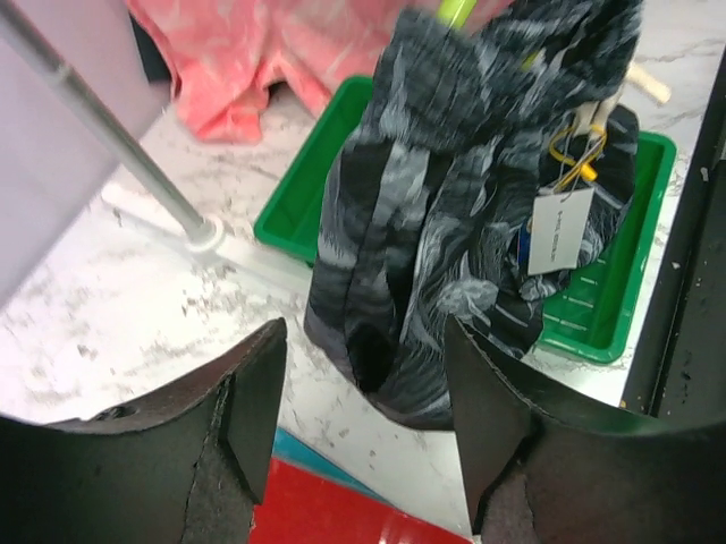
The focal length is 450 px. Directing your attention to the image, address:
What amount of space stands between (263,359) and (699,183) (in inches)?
21.65

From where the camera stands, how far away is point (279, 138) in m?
0.614

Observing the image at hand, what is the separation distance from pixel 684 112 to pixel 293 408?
556 millimetres

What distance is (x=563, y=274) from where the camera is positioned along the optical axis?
16.82 inches

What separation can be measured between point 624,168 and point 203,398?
18.54 inches

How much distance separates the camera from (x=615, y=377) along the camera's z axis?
408 millimetres

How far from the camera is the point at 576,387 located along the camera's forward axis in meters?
0.411

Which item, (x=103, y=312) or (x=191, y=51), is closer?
(x=103, y=312)

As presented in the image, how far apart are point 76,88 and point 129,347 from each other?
0.293 m

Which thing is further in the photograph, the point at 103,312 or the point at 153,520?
the point at 103,312

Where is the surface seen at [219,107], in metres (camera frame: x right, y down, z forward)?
(-0.206, -0.229, 0.605)

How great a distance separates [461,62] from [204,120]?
549mm

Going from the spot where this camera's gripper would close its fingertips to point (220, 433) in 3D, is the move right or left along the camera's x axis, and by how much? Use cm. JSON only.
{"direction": "left", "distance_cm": 2.6}

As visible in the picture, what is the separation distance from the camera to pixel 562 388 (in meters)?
0.089

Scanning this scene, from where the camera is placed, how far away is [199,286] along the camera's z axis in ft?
1.755

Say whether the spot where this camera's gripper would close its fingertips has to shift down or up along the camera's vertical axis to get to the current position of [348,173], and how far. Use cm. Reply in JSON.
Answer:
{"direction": "up", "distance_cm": 5.5}

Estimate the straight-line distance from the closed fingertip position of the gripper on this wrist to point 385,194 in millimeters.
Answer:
52

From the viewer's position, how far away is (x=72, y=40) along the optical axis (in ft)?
1.820

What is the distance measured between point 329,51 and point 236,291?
0.317 metres

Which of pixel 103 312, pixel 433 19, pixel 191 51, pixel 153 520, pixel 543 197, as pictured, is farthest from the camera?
pixel 191 51

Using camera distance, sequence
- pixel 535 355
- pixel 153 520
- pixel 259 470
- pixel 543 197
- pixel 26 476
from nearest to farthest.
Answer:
pixel 26 476 → pixel 153 520 → pixel 259 470 → pixel 543 197 → pixel 535 355

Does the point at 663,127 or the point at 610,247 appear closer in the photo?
the point at 610,247

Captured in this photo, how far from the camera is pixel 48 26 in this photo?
20.84 inches

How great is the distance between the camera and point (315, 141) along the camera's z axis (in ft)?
1.705

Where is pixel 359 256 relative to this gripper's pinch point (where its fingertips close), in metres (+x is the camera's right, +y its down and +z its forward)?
(-0.003, -0.026, 0.031)

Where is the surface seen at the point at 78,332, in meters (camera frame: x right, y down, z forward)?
(-0.356, 0.072, 0.539)

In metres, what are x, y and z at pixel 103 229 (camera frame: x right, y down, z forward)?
(-0.365, -0.061, 0.604)
